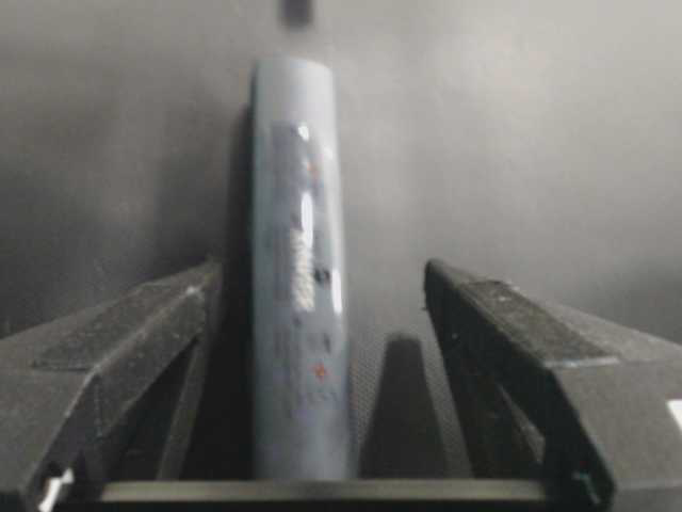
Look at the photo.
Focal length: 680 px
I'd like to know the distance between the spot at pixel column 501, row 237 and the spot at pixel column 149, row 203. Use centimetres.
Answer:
Around 8.8 cm
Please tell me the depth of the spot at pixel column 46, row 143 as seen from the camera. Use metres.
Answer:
Around 0.163 m
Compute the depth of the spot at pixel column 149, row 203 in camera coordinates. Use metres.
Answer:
Around 0.158 m
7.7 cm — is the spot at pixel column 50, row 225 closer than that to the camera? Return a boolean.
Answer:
False
